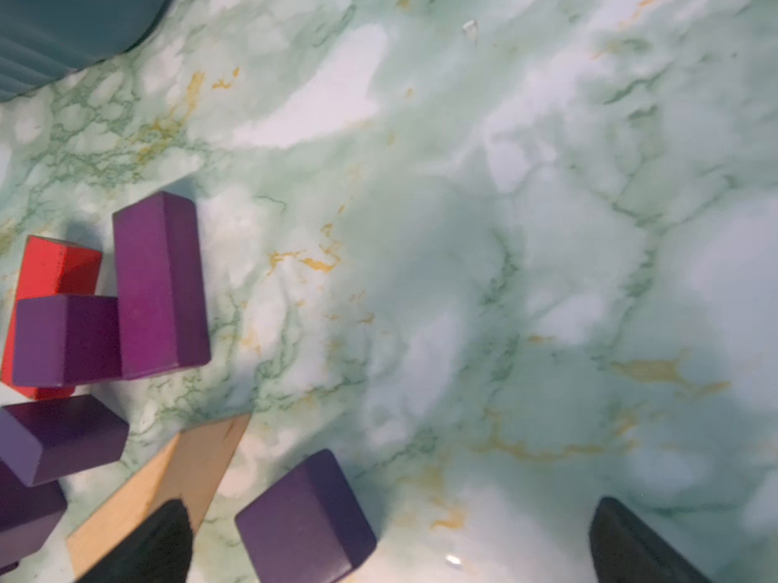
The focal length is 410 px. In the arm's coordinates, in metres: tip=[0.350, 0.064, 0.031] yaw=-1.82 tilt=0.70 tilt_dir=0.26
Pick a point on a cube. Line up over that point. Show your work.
Cube: at (306, 531)
Spot straight below the gripper: (413, 490)
Error right in the picture ≈ -0.026 m
Error up in the picture ≈ -0.009 m
Picture right, in the arm's axes = (cos(yaw), sin(yaw)) = (cos(-1.82), sin(-1.82)) = (-0.247, -0.969)
Picture up, in the arm's axes = (-sin(yaw), cos(yaw)) = (0.969, -0.247)
Move = error right * picture right + error up * picture up = -0.026 * (-0.247, -0.969) + (-0.009) * (0.969, -0.247) = (-0.002, 0.027) m
New position = tip + move = (0.350, 0.064) + (-0.002, 0.027) = (0.348, 0.091) m
Distance to move = sqrt((-0.002)^2 + 0.027^2) = 0.027 m
Lined up to begin with (within 0.02 m)? 0.027 >= 0.02, so no
